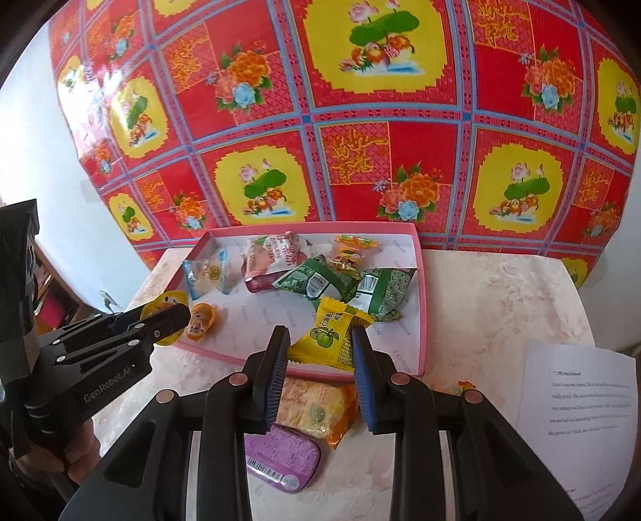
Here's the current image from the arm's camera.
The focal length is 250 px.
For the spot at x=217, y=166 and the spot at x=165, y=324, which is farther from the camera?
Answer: The spot at x=217, y=166 is farther.
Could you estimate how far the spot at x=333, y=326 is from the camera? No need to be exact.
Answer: Close to 12 cm.
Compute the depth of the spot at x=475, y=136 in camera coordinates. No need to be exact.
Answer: It's 17 cm away.
